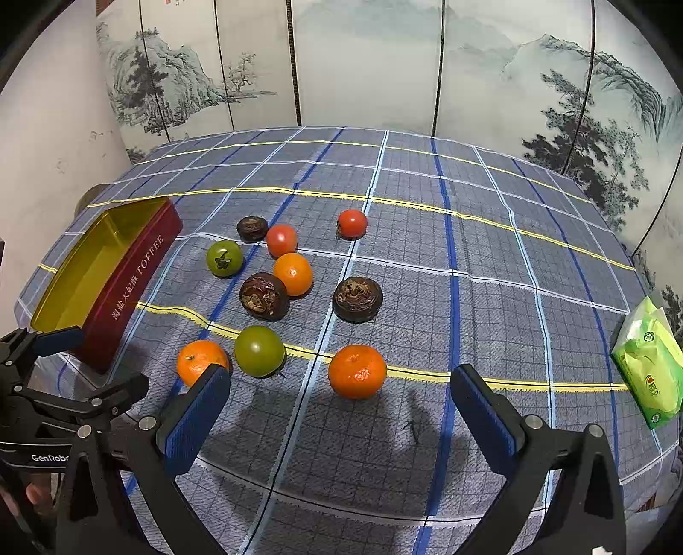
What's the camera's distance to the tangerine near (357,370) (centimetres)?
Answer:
15.8 centimetres
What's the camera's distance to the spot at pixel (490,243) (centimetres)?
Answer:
27.0 centimetres
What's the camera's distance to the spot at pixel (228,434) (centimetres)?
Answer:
15.5 centimetres
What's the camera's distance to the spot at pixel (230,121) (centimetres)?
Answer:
103.9 centimetres
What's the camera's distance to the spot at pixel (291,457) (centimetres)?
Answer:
14.7 centimetres
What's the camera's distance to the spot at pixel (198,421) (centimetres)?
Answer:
7.3 centimetres
